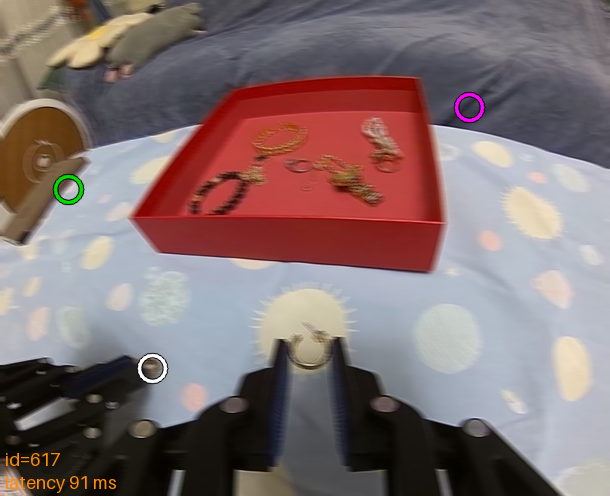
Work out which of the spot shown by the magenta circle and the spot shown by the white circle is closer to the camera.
The spot shown by the white circle.
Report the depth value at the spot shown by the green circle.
40.9 centimeters.
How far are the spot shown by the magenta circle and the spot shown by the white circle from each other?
78.2 centimeters.
